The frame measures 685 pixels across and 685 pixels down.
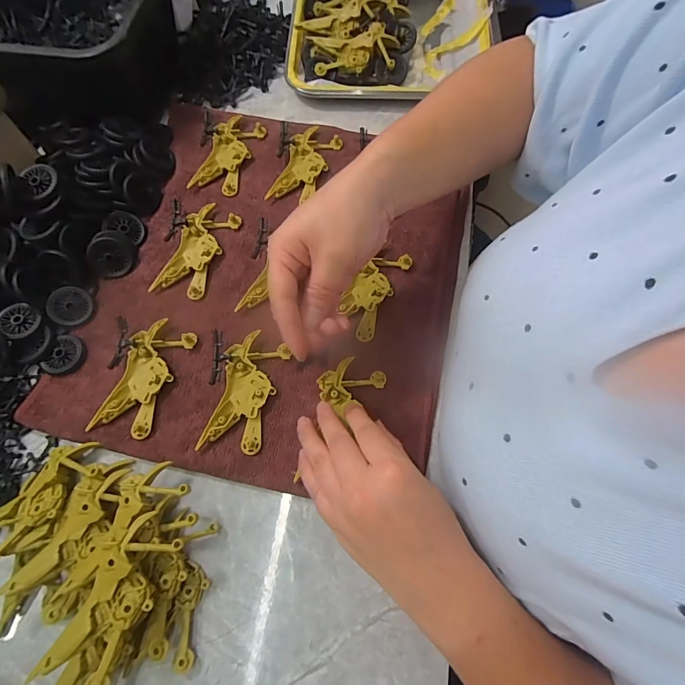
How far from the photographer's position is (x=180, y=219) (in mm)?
383

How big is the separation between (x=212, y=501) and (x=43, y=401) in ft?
0.560

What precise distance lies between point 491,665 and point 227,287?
33.9 centimetres

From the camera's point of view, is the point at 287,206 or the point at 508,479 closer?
the point at 508,479

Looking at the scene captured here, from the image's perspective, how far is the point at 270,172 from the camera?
412mm

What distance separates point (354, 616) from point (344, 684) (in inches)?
1.54

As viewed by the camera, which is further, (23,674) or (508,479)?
(23,674)

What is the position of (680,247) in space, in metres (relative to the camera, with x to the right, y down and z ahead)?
(0.155, -0.043, 0.174)

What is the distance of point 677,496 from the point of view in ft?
0.510

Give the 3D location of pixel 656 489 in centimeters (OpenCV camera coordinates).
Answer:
(13.4, 6.3, 16.2)

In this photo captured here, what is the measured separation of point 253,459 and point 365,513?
121 millimetres

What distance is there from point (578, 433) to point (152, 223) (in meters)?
0.412

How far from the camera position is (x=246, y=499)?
30.5cm

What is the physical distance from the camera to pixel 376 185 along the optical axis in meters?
0.251

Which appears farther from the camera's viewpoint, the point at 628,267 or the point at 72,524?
the point at 72,524

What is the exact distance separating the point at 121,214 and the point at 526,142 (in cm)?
38.1

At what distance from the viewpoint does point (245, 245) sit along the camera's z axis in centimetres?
38.4

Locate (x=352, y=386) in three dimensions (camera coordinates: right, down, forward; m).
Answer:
(0.008, 0.038, 0.324)

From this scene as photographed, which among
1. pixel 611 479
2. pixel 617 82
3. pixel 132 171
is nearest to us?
pixel 611 479

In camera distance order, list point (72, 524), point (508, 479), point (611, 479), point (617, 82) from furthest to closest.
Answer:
point (72, 524) > point (617, 82) > point (508, 479) > point (611, 479)

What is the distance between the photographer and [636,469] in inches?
6.69

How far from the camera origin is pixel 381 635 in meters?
0.272

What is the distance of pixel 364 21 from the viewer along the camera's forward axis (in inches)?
17.88
